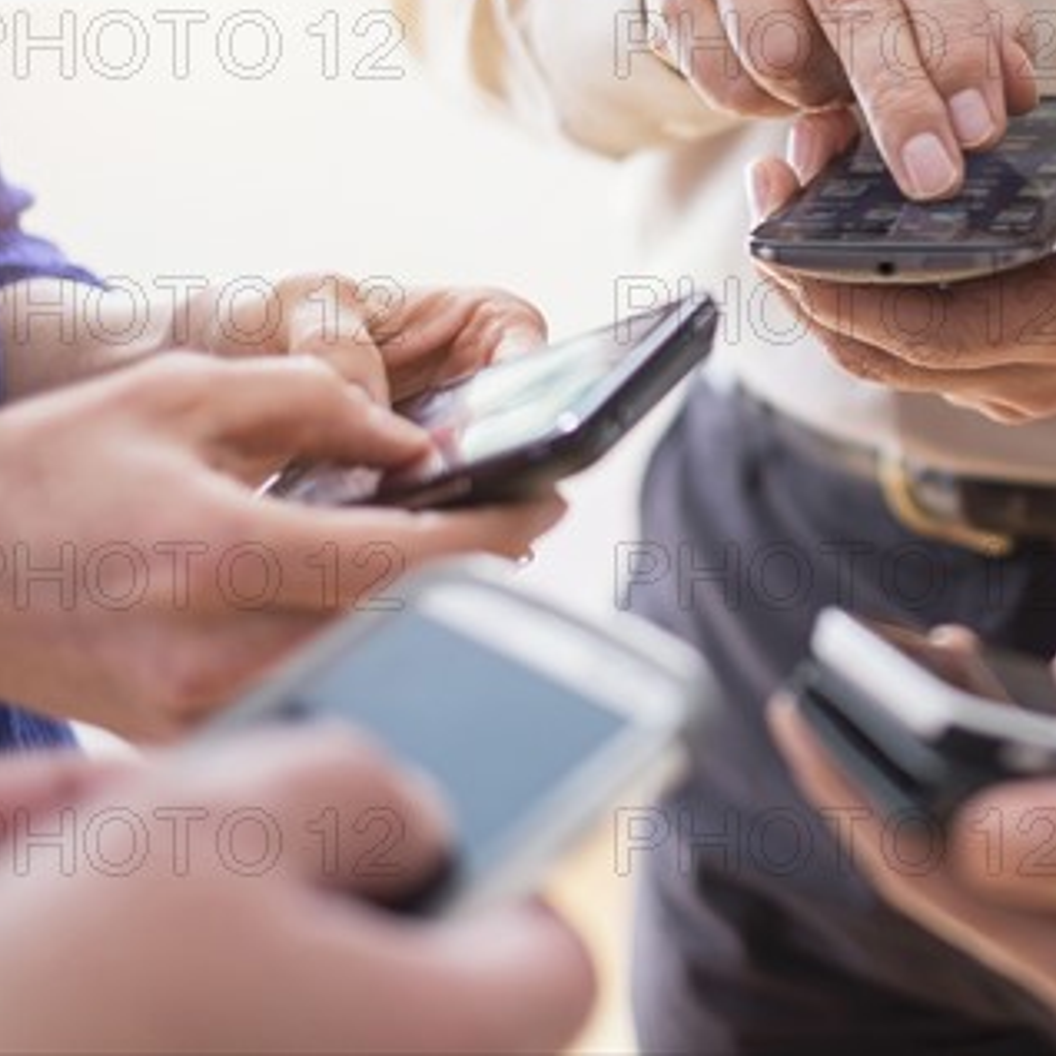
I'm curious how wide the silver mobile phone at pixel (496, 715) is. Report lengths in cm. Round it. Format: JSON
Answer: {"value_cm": 7}
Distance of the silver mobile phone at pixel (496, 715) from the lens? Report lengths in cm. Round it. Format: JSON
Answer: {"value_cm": 49}
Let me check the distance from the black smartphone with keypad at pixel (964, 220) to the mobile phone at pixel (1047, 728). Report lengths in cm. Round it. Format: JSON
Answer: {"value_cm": 21}
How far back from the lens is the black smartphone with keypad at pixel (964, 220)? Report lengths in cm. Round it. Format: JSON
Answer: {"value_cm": 70}
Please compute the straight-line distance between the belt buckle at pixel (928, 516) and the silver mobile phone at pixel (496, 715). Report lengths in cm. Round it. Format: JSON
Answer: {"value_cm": 36}
